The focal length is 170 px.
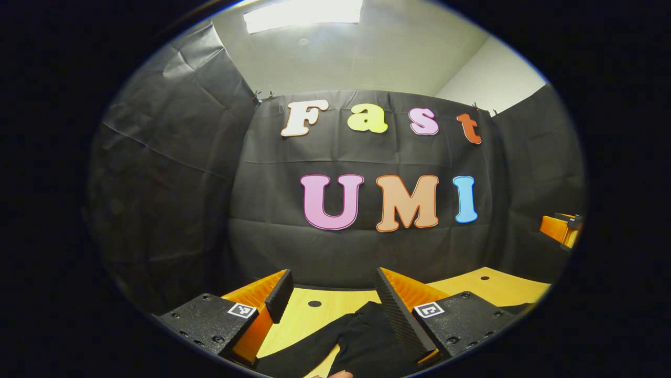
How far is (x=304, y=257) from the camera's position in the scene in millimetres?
713

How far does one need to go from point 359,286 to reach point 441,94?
2760 millimetres

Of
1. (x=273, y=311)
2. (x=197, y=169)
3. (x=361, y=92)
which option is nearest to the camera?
(x=273, y=311)

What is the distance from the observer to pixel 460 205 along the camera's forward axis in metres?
0.702

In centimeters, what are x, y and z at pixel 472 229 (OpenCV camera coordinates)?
(75.9, 24.6, 66.4)

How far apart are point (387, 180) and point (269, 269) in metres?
0.771

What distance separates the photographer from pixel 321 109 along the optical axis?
918 millimetres

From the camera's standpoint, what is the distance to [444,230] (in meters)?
0.687

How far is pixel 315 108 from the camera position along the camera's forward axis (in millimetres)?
927

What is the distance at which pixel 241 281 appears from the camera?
0.681m

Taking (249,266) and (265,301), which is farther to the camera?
(249,266)

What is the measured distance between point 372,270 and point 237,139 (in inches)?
42.51

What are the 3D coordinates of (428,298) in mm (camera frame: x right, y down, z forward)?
(60, 80, 73)

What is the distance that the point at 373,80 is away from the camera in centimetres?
172.4

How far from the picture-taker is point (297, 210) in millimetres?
774

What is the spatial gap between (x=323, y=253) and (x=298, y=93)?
1190 millimetres

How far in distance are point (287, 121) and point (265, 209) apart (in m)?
0.616

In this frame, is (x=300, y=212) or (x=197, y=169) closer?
(x=197, y=169)

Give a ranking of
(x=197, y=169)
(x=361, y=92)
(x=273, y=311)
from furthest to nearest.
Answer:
(x=361, y=92) → (x=197, y=169) → (x=273, y=311)

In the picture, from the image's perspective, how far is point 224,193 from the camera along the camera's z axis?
723 millimetres

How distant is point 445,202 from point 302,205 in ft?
2.385

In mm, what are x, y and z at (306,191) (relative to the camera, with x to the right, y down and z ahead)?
(-140, 4, 794)

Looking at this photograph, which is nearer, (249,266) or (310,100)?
(249,266)
